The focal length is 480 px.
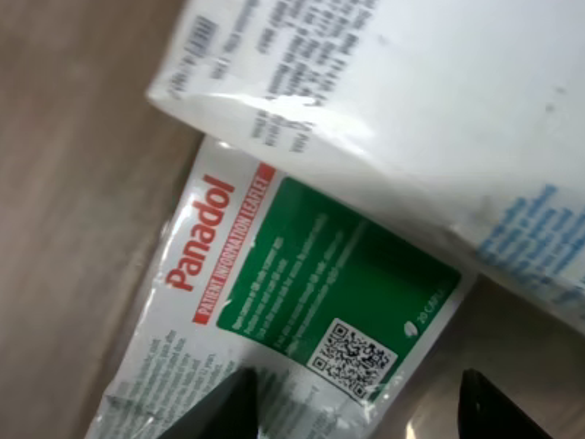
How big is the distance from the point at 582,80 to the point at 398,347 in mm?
68

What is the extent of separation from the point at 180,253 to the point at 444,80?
0.220 ft

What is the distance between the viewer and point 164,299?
0.375ft

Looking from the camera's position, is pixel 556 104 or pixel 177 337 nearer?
pixel 556 104

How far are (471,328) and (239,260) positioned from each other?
0.056 metres

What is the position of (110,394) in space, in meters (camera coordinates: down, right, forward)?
(0.045, -0.046, 0.127)

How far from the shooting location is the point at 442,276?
101mm

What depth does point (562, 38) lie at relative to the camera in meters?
0.082

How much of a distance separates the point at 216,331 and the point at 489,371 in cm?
6.6

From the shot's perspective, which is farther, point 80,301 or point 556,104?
point 80,301

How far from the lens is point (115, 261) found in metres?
0.119

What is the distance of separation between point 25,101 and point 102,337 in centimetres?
5.8

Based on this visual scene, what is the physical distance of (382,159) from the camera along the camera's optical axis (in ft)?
0.295

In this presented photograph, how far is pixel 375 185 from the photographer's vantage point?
92mm

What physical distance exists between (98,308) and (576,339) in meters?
0.116

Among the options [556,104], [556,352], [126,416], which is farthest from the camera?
[126,416]

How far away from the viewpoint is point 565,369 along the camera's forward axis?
106mm

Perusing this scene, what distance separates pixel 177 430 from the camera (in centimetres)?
7.0

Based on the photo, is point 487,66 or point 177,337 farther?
point 177,337

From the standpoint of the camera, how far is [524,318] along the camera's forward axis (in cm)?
10.4

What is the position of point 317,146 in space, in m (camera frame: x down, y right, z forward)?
(-0.014, 0.005, 0.092)

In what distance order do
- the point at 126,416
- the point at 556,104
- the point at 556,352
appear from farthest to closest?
the point at 126,416 → the point at 556,352 → the point at 556,104

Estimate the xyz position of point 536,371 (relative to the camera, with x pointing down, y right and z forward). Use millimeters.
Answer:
(37, 59, 107)
